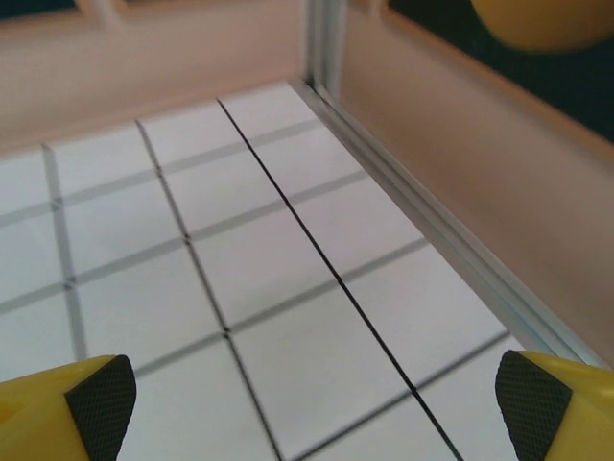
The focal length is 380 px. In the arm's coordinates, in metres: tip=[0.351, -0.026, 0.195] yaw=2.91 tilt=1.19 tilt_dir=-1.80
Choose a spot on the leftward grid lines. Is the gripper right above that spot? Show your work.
Leftward grid lines: at (62, 230)
Spot straight below the gripper: below the picture
Offset right in the picture: about -0.230 m
Offset up in the picture: about 0.199 m
Picture right, in the arm's axes = (cos(yaw), sin(yaw)) = (cos(2.91), sin(2.91)) = (-0.973, 0.230)
Picture up, in the arm's axes = (-sin(yaw), cos(yaw)) = (-0.230, -0.973)
Move = offset right * picture right + offset up * picture up = -0.230 * (-0.973, 0.230) + 0.199 * (-0.230, -0.973) = (0.178, -0.247) m
Target = tip + move = (0.351, -0.026) + (0.178, -0.247) = (0.529, -0.273) m
Length of the move = sqrt(0.178^2 + (-0.247)^2) = 0.304 m
Lined up (within 0.02 m)? 0.304 >= 0.02, so no
